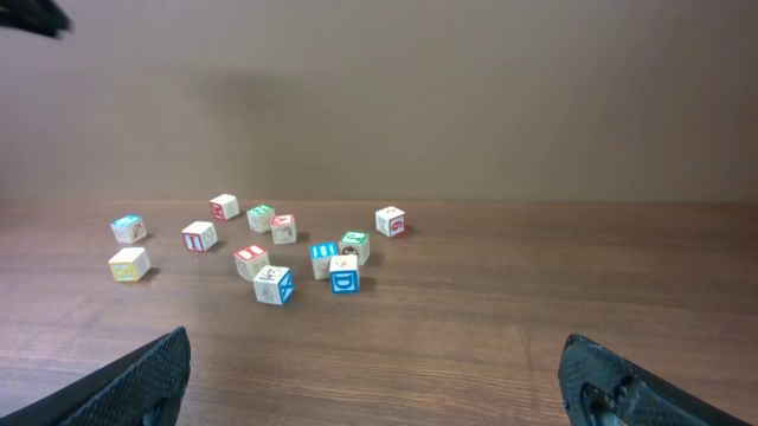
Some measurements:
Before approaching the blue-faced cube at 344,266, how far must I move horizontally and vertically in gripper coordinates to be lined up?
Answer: 3.5 cm to the left; 15.2 cm down
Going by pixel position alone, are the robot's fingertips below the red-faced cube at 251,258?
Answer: yes
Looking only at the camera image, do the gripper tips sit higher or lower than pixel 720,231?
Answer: lower
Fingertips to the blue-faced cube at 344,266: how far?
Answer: 31.7 cm
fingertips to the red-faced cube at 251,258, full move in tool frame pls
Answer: 14.3 cm to the left; 15.9 cm down; 30.2 cm forward
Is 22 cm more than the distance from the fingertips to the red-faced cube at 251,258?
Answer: no
